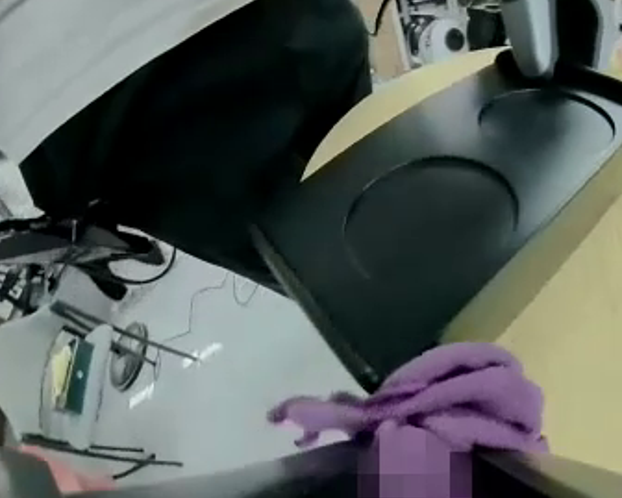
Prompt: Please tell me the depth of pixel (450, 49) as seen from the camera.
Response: Approximately 1740 mm.

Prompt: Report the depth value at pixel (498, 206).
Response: Approximately 102 mm.

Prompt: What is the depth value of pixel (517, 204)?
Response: Approximately 99 mm.

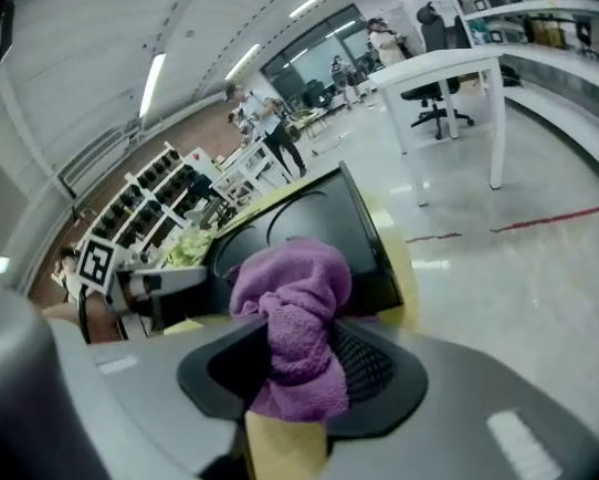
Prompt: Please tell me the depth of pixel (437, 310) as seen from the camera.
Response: Approximately 626 mm.

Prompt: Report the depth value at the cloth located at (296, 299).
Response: Approximately 77 mm.

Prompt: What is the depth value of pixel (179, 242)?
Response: Approximately 413 mm.

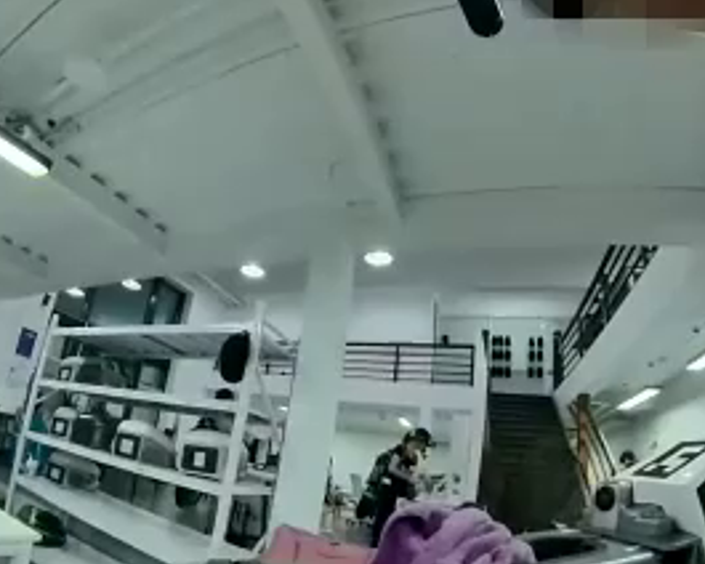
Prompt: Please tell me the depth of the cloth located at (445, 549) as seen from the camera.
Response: Approximately 201 mm.

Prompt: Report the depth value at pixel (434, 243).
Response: Approximately 2639 mm.

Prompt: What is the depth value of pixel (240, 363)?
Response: Approximately 2064 mm.

